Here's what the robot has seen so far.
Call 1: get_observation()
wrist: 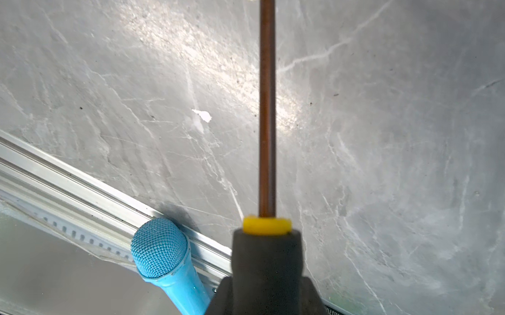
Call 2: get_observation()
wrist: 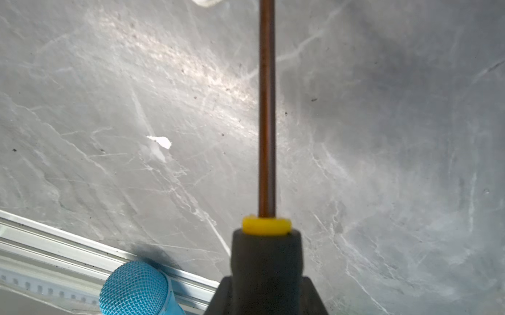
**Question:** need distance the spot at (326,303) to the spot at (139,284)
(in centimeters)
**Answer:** 16.7

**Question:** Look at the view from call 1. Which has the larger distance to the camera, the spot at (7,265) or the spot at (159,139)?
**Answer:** spot at (7,265)

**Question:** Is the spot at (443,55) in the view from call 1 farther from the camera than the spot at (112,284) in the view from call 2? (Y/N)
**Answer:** N

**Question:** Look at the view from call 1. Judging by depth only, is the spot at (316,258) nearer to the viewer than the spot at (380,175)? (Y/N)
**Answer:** N

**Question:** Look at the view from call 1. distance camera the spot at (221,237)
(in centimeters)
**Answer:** 25.0

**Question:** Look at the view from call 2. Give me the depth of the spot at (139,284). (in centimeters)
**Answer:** 19.6

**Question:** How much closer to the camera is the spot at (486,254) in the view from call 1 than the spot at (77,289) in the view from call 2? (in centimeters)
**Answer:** 6.9

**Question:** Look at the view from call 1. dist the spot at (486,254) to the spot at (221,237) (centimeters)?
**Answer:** 23.1

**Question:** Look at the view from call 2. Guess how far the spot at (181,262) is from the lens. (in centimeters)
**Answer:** 21.7

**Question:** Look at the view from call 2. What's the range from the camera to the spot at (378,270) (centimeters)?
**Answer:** 19.8

